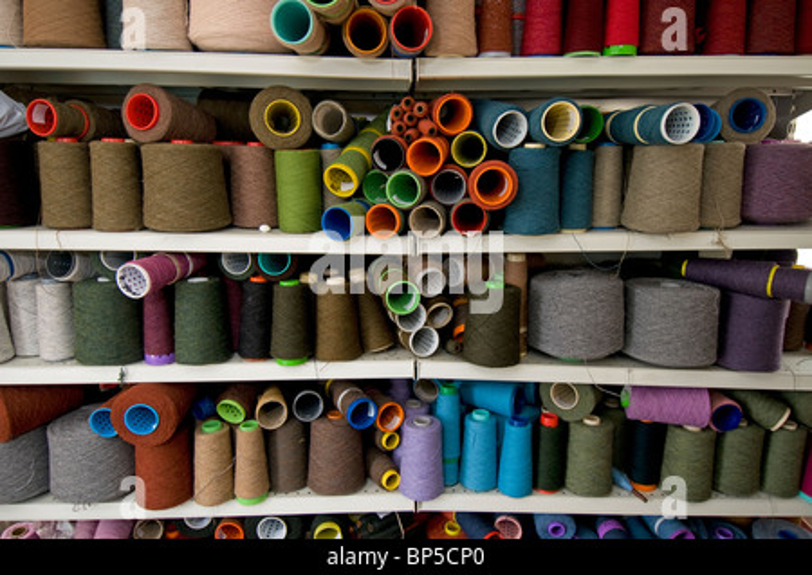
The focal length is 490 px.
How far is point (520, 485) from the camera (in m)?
0.962
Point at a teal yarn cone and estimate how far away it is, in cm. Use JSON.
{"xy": [450, 431], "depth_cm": 98.2}
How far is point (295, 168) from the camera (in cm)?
86.8
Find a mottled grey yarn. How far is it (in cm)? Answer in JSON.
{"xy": [87, 460], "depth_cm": 92.3}
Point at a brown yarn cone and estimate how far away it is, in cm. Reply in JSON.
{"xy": [213, 464], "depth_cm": 93.7}
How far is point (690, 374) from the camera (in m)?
0.903
